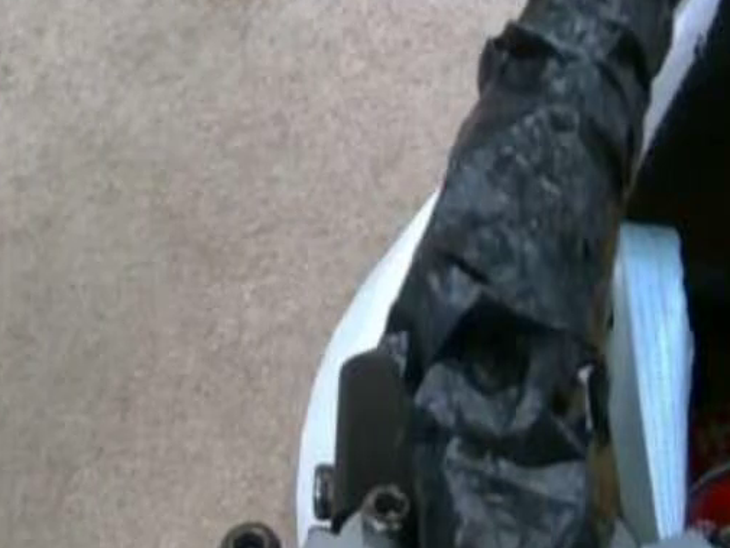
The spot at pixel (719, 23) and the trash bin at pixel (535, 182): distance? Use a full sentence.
The 3D distance between the spot at pixel (719, 23) and the trash bin at pixel (535, 182) comes to 8.9 centimetres.

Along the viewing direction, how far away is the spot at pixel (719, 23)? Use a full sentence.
From where the picture was taken, the spot at pixel (719, 23) is about 16.8 centimetres away.

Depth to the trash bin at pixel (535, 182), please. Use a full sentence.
Along the camera's viewing axis, the trash bin at pixel (535, 182) is 10.9 centimetres out.

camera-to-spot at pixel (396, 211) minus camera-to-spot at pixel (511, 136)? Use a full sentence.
Measured from the camera, the spot at pixel (396, 211) sits behind the spot at pixel (511, 136) by 36.7 centimetres.

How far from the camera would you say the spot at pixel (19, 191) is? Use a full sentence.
The distance from the camera to the spot at pixel (19, 191) is 43.5 centimetres.

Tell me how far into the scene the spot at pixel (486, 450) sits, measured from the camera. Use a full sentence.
The range from the camera to the spot at pixel (486, 450) is 9.4 centimetres.

